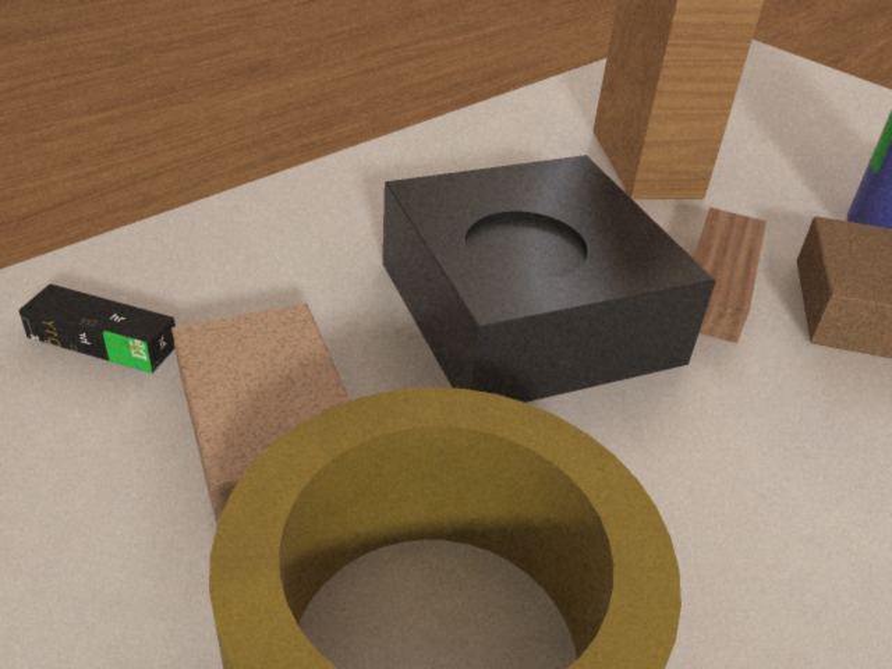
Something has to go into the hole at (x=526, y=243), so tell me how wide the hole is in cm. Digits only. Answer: 4
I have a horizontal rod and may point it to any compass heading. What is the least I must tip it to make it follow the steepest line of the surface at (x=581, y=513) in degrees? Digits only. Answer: 90
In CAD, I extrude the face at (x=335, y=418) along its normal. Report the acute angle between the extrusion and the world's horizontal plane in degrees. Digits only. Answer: 90
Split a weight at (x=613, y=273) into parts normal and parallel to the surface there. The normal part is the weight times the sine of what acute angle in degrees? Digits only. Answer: 90
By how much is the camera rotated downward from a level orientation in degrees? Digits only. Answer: 39
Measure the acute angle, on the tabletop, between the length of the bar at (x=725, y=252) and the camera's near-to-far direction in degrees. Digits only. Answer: 18
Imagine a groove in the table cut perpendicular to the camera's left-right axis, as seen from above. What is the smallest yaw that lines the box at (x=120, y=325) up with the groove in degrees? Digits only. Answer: 75
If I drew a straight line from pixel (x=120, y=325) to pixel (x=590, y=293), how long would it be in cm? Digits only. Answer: 16
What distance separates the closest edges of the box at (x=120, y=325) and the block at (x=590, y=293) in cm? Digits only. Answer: 9
